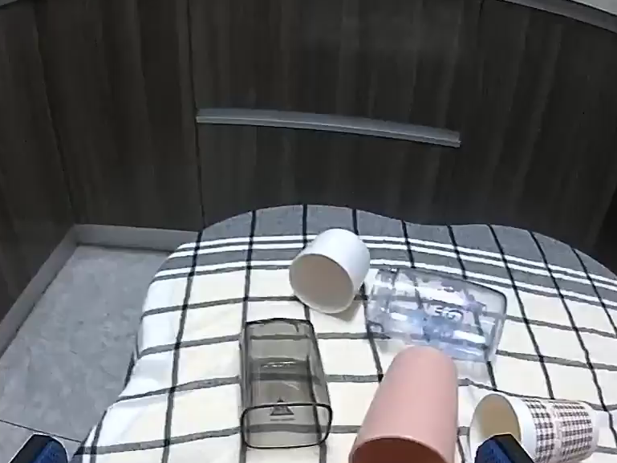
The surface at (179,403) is 0 cm above the table.
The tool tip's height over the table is 22 cm.
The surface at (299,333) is 4 cm above the table.
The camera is 33 cm above the table.
